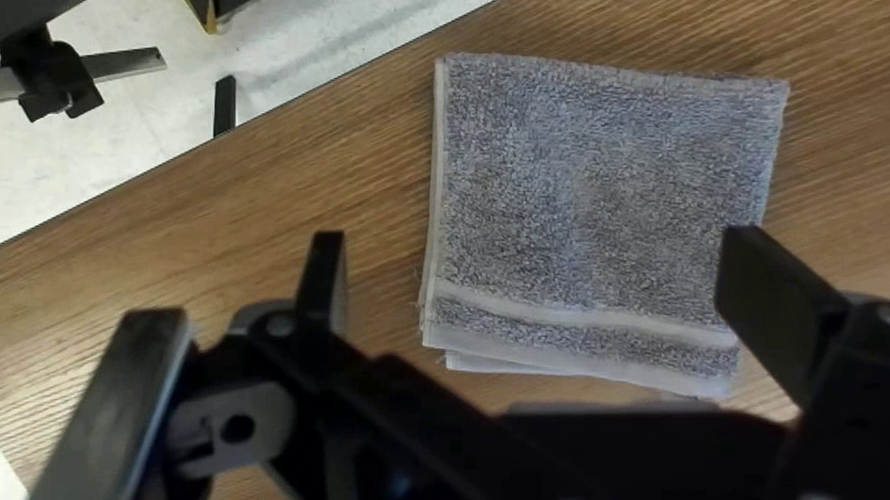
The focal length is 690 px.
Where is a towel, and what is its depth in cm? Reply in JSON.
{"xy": [601, 163], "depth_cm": 35.9}
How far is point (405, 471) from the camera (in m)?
0.08
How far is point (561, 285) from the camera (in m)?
0.38
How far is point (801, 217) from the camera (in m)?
0.37
